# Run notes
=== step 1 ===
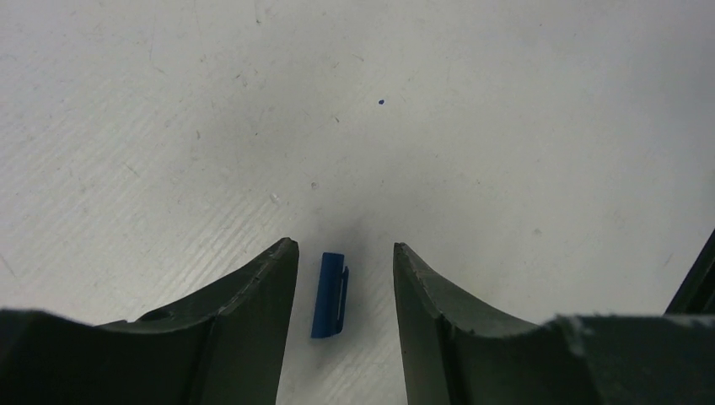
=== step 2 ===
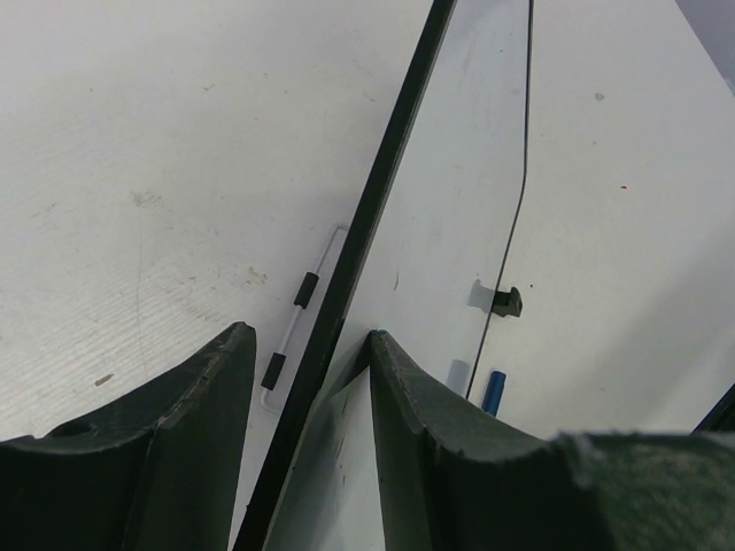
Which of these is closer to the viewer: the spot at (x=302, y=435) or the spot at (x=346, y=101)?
the spot at (x=302, y=435)

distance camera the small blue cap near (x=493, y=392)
~16.6 inches

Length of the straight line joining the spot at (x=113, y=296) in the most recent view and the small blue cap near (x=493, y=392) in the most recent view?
~12.0 inches

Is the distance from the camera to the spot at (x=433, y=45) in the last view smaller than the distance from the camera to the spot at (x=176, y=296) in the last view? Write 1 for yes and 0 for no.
1

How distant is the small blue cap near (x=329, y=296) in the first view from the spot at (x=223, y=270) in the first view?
~2.1 inches

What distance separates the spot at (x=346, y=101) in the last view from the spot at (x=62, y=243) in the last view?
~9.8 inches

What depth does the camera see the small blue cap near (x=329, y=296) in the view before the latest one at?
~7.2 inches

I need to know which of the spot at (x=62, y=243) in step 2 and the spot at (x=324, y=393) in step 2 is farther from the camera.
the spot at (x=62, y=243) in step 2

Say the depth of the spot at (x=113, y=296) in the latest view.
~13.0 inches

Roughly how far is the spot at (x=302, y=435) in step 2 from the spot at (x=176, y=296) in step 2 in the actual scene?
~10.3 inches

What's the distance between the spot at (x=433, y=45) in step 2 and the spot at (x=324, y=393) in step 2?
~4.3 inches

